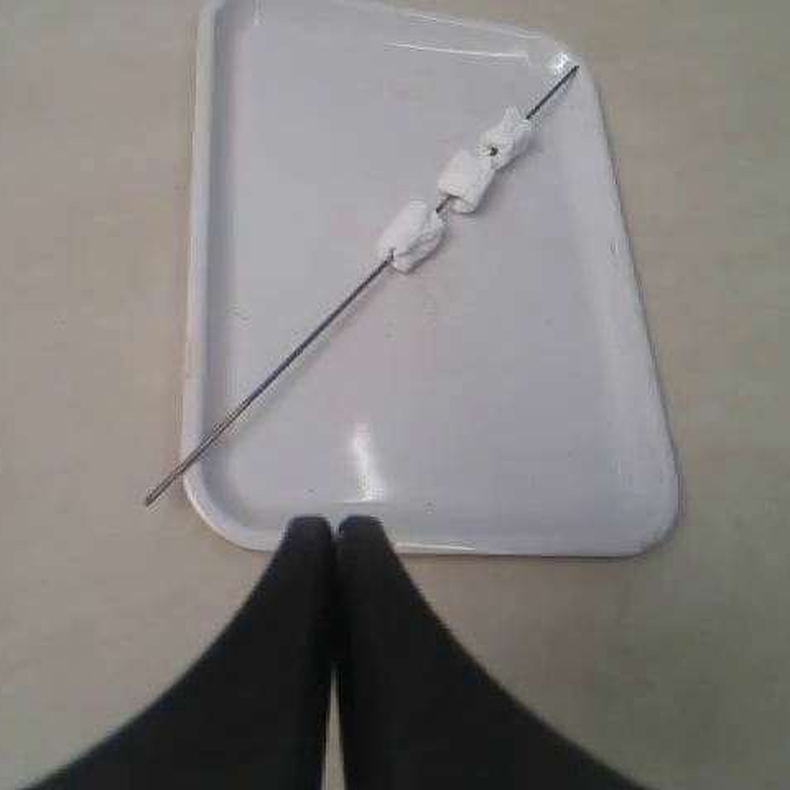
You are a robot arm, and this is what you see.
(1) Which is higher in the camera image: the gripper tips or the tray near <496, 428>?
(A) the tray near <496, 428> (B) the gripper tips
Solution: (A) the tray near <496, 428>
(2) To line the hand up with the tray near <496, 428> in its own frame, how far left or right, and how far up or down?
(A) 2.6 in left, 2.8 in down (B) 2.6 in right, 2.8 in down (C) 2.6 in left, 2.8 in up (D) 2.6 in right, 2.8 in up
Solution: (B) 2.6 in right, 2.8 in down
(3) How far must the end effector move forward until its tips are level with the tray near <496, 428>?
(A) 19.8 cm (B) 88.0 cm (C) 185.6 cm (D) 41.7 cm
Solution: (A) 19.8 cm
